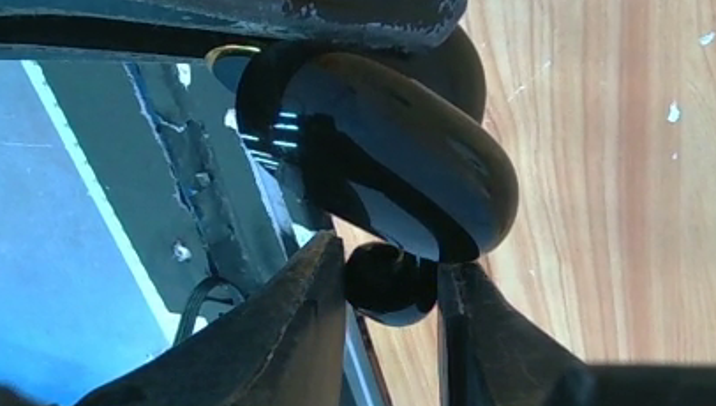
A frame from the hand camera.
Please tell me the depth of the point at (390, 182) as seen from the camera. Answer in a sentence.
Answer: From the viewpoint of this photo, the point at (390, 182) is 0.111 m away.
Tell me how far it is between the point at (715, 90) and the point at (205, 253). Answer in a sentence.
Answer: The real-world distance between the point at (715, 90) and the point at (205, 253) is approximately 0.245 m.
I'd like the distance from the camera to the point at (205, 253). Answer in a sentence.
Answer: The picture puts the point at (205, 253) at a depth of 0.370 m.
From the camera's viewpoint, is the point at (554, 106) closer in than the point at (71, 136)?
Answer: yes
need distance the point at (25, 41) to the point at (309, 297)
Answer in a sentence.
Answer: distance from the point at (25, 41) to the point at (309, 297) is roughly 0.057 m
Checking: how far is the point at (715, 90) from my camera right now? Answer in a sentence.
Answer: Measured from the camera, the point at (715, 90) is 0.207 m away.
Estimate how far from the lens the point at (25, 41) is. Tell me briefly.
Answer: The depth at the point at (25, 41) is 0.115 m.
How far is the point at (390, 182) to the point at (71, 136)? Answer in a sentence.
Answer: The distance from the point at (390, 182) to the point at (71, 136) is 0.289 m.
